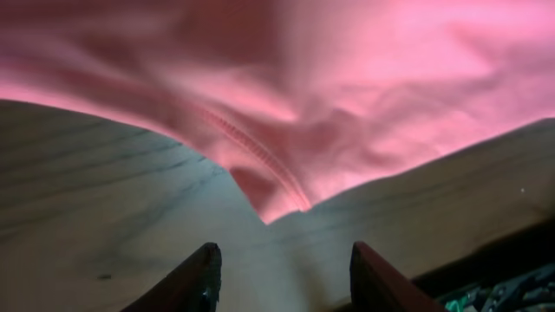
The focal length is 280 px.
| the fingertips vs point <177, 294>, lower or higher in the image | higher |
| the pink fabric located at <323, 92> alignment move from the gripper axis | right by 1.9 centimeters; up by 4.4 centimeters |
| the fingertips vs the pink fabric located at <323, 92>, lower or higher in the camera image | lower |
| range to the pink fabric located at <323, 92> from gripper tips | 7.0 centimeters |
